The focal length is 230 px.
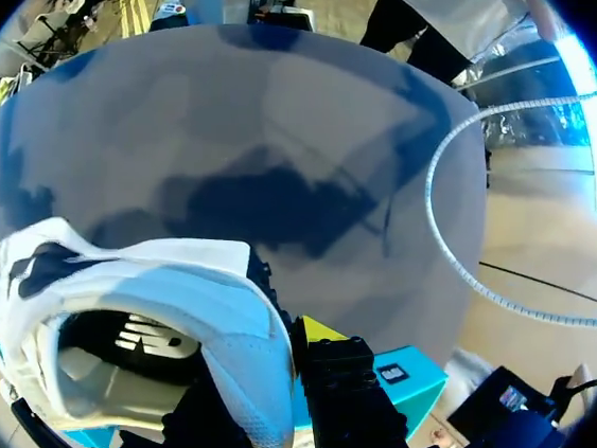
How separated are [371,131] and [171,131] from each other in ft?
1.08

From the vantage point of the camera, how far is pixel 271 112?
1.029 ft

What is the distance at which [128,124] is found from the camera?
0.26 metres

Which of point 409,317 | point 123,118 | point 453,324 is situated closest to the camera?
point 123,118

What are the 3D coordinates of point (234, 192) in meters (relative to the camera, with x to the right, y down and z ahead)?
(-0.091, -0.046, 0.312)

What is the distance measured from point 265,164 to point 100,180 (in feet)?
0.92

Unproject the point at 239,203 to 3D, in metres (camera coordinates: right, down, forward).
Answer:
(-0.085, -0.029, 0.315)

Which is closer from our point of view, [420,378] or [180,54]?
[180,54]

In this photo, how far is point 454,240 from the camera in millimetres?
431

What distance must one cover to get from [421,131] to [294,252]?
13.88 inches

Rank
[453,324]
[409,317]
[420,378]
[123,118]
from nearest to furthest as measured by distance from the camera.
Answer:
[123,118] → [420,378] → [409,317] → [453,324]

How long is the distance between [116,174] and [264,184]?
0.24 m

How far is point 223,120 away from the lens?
298 mm

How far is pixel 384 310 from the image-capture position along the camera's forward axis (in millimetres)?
394

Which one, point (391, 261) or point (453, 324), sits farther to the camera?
point (453, 324)

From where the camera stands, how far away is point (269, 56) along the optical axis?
0.30 meters

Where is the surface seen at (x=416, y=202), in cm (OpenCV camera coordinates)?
(22.7, -4.2, 39.0)

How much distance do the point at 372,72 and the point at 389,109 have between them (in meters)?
0.08

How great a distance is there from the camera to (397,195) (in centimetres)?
37.7

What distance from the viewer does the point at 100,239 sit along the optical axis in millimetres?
261

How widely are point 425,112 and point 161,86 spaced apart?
0.51 metres

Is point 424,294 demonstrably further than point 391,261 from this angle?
Yes

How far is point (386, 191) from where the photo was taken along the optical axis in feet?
1.22
